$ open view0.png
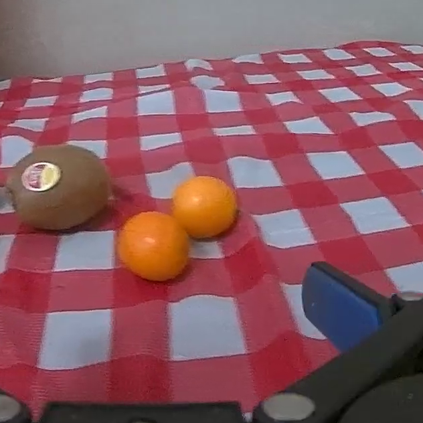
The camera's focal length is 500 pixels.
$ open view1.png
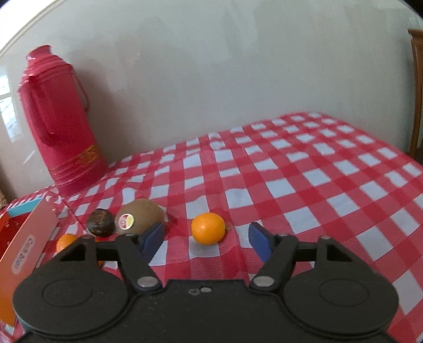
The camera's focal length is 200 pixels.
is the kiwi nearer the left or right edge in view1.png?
Left.
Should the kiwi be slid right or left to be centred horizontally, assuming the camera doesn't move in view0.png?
Right.
